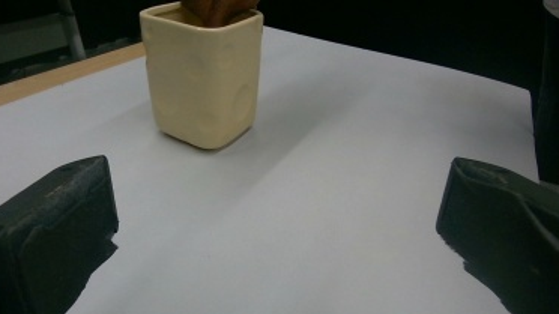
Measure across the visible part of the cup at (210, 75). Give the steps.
Actual span ≈ 9.7 cm
Edge pixels: (148, 75), (259, 75)
Span in pixels = 259 − 148 = 111 px
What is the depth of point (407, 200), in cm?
27.3
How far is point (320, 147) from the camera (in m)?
0.325
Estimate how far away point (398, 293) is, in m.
0.204
